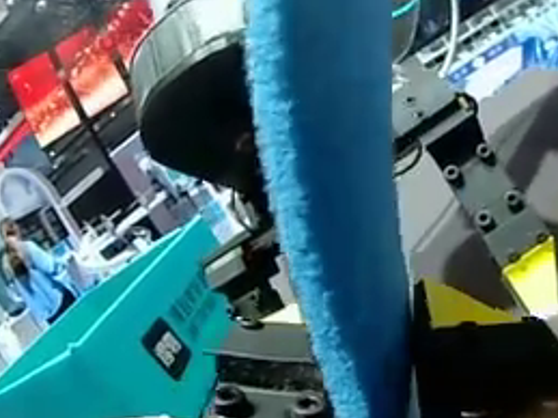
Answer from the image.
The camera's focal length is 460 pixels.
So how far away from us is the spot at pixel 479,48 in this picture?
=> About 81.5 inches
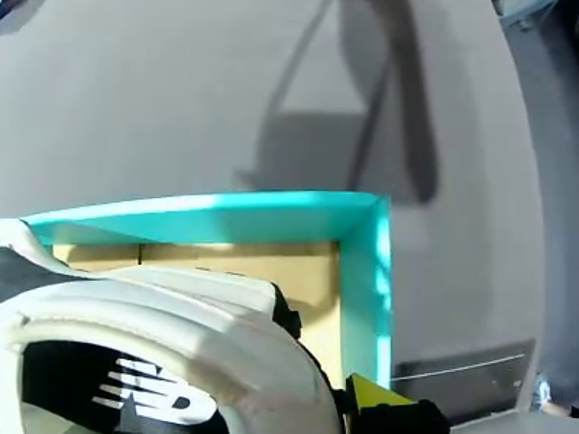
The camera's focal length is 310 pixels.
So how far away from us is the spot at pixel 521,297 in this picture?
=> About 11.7 inches
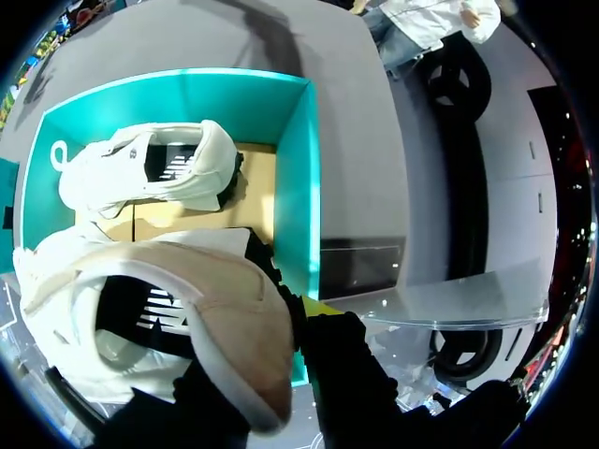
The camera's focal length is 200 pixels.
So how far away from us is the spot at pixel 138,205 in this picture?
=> About 8.7 inches
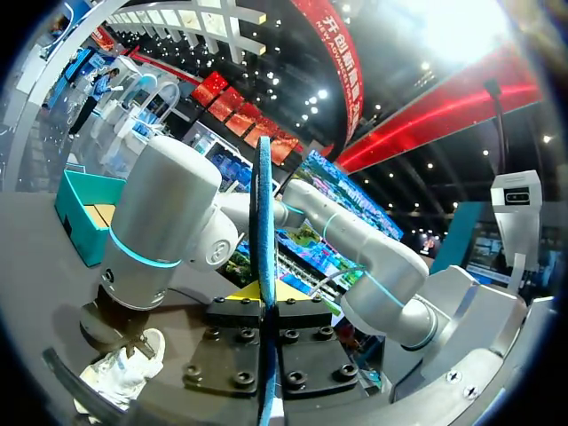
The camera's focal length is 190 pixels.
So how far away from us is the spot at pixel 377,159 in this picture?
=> About 169.0 inches
